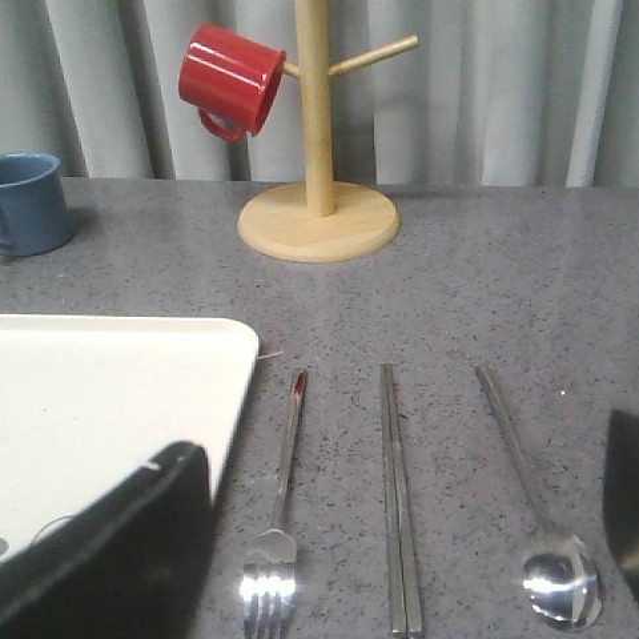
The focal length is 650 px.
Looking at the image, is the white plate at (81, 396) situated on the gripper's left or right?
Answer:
Pretty sure it's left.
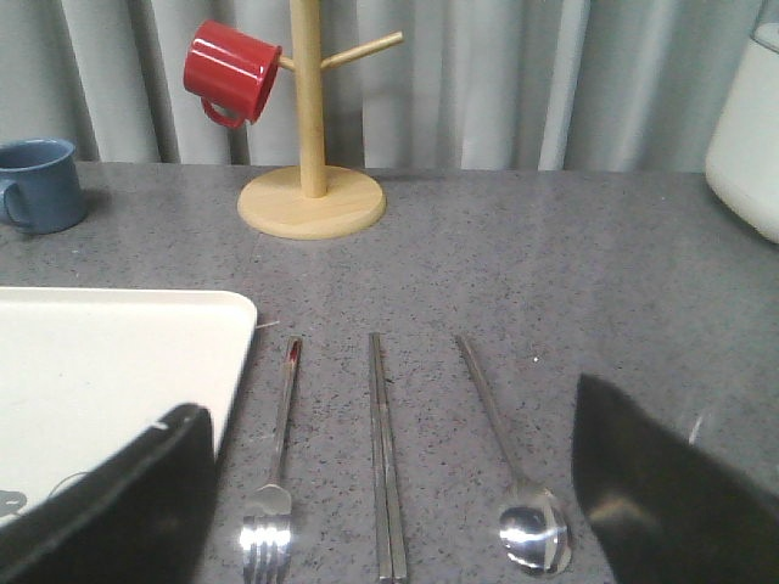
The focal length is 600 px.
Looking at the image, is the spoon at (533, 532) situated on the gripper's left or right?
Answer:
Pretty sure it's right.
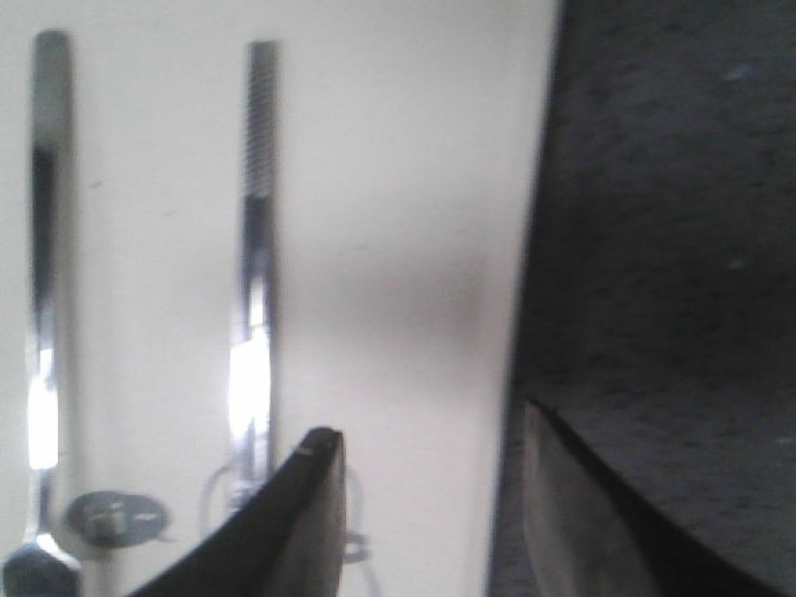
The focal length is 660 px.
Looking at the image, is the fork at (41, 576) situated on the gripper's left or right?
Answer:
Pretty sure it's left.
